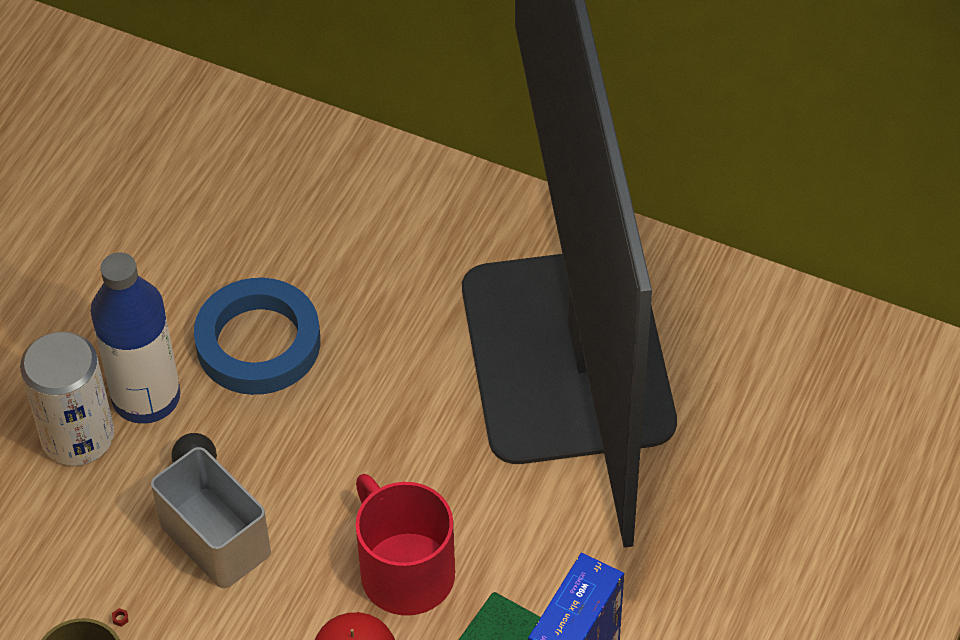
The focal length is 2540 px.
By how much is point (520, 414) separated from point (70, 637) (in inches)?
17.71

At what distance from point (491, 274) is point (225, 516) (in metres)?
0.35

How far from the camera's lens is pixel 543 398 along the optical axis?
2283 mm

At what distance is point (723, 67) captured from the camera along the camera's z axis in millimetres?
3518

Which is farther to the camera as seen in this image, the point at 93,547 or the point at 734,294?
the point at 734,294

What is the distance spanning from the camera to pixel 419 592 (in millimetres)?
2139

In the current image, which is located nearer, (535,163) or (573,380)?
(573,380)

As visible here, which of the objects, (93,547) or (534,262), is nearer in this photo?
(93,547)

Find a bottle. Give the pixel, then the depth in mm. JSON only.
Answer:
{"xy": [134, 343], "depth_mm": 2183}

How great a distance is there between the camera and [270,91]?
2.51 metres

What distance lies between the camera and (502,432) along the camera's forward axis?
7.423 feet

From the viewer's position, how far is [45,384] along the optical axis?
216.3cm

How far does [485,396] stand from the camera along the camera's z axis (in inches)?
89.97

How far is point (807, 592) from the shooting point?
217.6 cm

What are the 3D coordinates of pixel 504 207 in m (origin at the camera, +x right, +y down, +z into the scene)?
(0.023, -0.107, 2.422)

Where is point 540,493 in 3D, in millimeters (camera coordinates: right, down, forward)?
(53, 153, 2237)

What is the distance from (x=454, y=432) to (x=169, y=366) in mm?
260

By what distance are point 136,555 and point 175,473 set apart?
0.08 metres
